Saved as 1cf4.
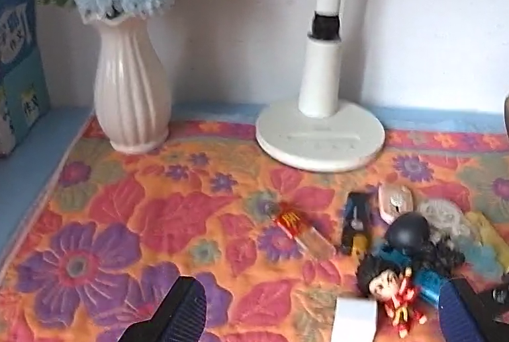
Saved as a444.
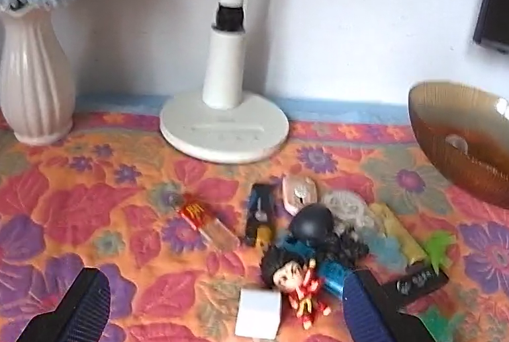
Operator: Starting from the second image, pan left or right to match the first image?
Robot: left
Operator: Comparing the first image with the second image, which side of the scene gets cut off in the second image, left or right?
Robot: left
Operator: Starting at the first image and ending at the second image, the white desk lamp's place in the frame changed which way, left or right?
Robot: left
